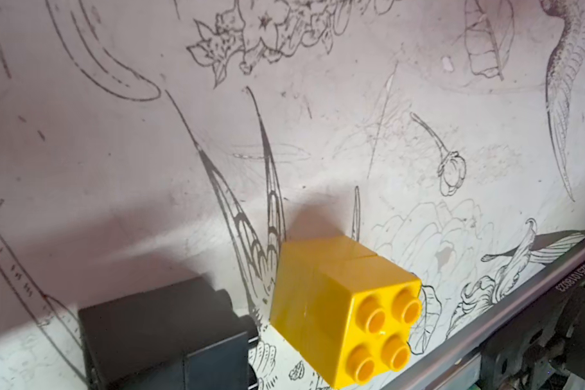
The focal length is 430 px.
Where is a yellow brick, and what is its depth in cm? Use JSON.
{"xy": [347, 308], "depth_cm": 13.1}
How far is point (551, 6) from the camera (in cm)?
21.1
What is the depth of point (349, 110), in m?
0.16
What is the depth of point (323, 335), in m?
0.14
